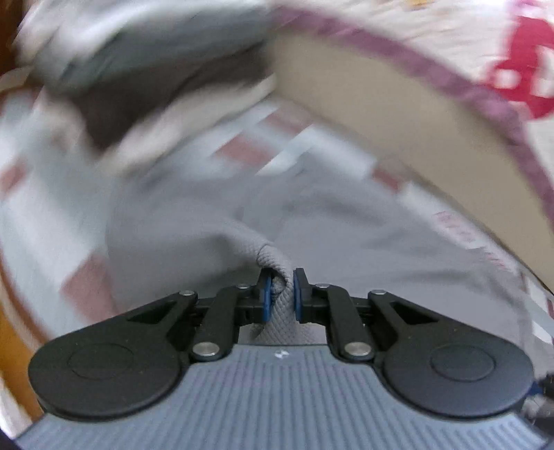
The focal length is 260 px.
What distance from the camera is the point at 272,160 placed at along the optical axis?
1.079 ft

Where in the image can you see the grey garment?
(215, 235)

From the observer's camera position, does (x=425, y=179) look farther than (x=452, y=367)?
Yes

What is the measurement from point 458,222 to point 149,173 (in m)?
0.477

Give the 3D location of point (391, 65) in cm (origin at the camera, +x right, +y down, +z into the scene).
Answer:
(18.6, -26.8, 35.7)

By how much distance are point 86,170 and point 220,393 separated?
294 millimetres

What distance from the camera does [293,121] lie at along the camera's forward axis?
1.366ft

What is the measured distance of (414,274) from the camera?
0.262 m

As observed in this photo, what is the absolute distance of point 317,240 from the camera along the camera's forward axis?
0.889 feet

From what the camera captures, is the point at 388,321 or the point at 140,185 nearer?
the point at 388,321

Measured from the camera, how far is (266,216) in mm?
270

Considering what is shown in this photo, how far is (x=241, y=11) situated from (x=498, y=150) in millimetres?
475

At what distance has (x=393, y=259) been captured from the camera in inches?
10.72

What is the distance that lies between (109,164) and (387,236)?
1.119 feet

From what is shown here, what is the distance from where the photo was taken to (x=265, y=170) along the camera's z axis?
12.27 inches

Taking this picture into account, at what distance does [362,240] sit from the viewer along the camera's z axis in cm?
28.6

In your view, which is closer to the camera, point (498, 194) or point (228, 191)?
point (228, 191)

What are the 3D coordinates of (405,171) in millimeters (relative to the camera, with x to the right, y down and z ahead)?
(223, -92, 428)

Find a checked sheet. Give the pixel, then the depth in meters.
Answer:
(262, 138), 0.357 meters
